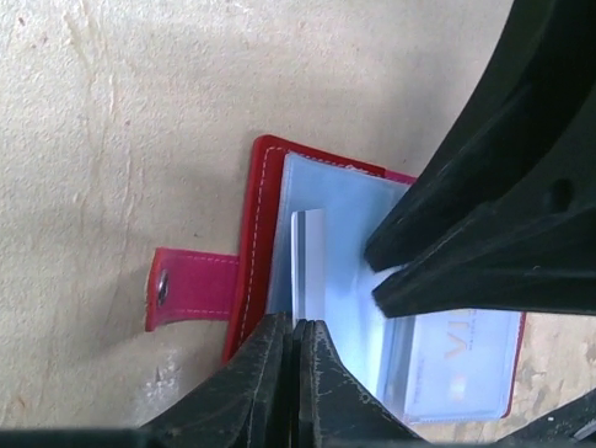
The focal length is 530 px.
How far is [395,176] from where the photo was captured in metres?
0.21

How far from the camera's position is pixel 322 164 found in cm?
19.0

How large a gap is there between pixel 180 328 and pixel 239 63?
0.09 m

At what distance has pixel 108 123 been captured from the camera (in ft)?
0.51

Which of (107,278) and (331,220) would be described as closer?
(107,278)

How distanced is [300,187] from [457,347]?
10.0 centimetres

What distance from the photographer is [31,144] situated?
0.14 m

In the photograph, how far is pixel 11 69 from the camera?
14.2 cm

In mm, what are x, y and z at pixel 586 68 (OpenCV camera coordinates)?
(79, -42, 141)

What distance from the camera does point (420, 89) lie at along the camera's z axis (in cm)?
22.2

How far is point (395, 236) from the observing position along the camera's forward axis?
0.19 m

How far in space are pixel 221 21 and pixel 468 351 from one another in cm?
16.2

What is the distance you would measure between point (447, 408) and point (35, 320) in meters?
0.16

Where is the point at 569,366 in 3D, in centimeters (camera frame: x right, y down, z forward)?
(15.7, 8.2, 29.4)

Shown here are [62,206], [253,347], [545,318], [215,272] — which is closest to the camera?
[253,347]

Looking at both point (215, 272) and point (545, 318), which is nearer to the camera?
point (215, 272)

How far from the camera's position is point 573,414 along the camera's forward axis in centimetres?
30.0

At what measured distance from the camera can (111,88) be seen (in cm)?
15.6

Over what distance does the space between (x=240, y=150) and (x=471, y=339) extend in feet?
0.42

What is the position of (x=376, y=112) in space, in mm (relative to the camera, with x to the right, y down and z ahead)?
(31, -44, 210)

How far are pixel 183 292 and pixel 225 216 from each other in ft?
0.09

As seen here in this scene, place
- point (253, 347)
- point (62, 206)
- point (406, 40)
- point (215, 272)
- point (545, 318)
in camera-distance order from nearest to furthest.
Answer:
point (253, 347) → point (62, 206) → point (215, 272) → point (406, 40) → point (545, 318)

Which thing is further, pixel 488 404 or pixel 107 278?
pixel 488 404
